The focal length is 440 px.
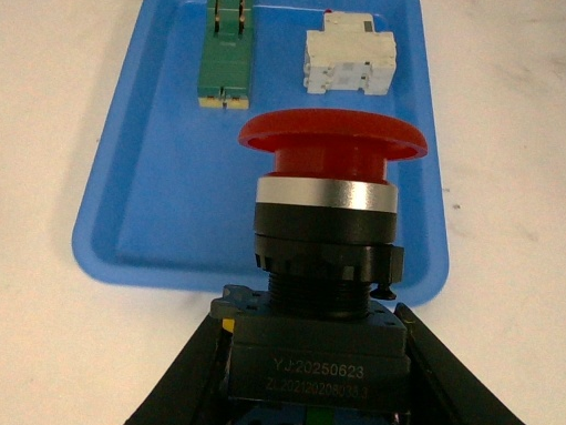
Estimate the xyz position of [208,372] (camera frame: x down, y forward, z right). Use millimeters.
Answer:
(26, 72, -12)

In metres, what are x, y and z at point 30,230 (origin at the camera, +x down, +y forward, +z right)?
(0.014, 0.335, -0.197)

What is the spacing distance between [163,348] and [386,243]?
0.254 m

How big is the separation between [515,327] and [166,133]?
1.025 ft

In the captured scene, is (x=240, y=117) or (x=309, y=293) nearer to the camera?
(x=309, y=293)

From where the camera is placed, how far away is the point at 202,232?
33.9 centimetres

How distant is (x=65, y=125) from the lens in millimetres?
379

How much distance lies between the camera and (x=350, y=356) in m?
0.077

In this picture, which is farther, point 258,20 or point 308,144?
point 258,20

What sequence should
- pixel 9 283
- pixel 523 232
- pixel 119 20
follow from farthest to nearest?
1. pixel 119 20
2. pixel 523 232
3. pixel 9 283

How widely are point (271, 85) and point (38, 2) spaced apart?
26.9 centimetres

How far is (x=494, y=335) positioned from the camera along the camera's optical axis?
0.321 meters

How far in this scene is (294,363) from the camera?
0.077 metres

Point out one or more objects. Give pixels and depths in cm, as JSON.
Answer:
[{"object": "button", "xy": [329, 224], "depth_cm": 8.2}, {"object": "blue tray", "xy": [147, 202], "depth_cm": 34.8}]

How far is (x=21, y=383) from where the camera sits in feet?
0.940

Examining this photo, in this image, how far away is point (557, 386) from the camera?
1.013ft

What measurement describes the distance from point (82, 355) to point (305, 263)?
0.892 ft

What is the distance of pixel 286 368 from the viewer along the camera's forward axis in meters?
0.076
